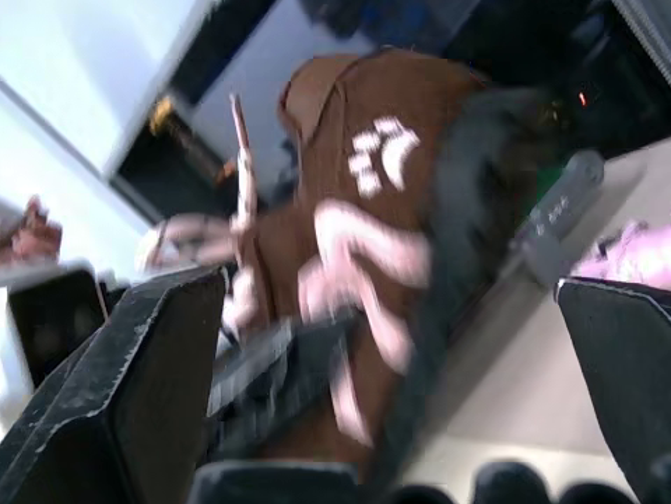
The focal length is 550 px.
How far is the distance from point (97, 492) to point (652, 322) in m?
0.07

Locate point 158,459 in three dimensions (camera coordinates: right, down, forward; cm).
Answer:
(-2.2, 2.5, 6.8)

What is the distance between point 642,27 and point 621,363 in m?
0.96

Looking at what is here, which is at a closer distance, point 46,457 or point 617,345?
point 46,457

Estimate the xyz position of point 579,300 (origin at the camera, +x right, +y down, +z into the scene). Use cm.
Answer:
(4.4, 0.9, 9.8)

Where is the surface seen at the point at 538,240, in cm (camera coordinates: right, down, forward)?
(19.6, -1.1, 52.8)

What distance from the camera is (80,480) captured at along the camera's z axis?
6.0 centimetres

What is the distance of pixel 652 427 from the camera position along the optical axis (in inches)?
2.98

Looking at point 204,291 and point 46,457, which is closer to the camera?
point 46,457

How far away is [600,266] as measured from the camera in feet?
1.29

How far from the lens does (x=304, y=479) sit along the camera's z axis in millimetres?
49

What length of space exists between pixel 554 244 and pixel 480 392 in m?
0.17

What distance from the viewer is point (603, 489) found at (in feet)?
0.16

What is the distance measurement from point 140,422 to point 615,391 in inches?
2.77

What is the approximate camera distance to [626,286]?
0.09 metres

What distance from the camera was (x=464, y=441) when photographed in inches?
17.75

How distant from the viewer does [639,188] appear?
514 mm

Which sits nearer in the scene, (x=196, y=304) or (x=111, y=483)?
(x=111, y=483)

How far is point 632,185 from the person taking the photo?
52.7 cm
